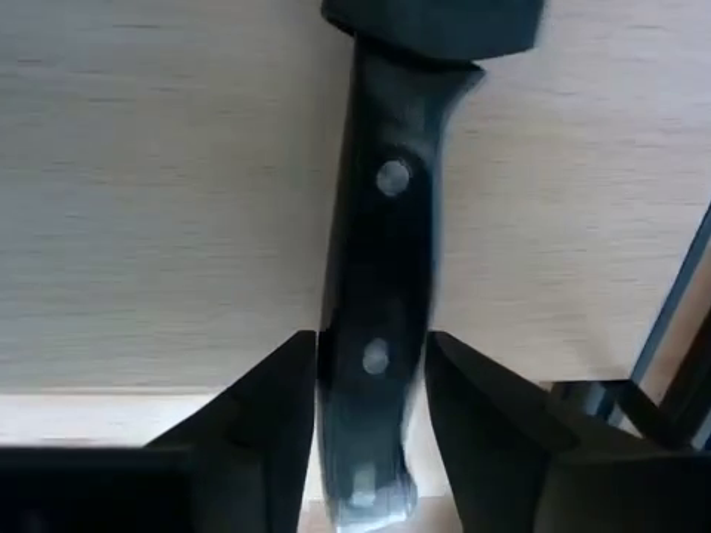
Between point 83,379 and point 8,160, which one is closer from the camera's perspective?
point 8,160

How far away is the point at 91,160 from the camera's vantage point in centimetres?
13.6

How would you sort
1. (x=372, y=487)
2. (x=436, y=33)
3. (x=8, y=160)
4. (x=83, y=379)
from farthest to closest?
(x=83, y=379)
(x=8, y=160)
(x=372, y=487)
(x=436, y=33)

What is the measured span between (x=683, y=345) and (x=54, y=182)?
0.23 meters

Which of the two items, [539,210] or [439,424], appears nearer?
[439,424]

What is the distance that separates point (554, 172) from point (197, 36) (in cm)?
10.9

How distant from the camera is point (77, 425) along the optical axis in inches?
7.47

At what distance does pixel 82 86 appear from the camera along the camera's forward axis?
12.6 cm

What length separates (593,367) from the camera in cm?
19.0

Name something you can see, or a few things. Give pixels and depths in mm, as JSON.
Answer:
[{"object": "black knife handle", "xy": [374, 282], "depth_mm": 94}]

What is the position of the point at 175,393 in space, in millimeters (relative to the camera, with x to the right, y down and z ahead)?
(-72, 50, 186)

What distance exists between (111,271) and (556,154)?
0.478ft

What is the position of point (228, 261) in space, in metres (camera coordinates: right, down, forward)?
(-0.043, -0.002, 0.159)

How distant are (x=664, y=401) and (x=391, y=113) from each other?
0.610ft

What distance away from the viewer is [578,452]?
0.191 feet

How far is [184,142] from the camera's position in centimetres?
13.7

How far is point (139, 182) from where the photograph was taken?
0.14 metres

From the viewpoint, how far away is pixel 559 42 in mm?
130
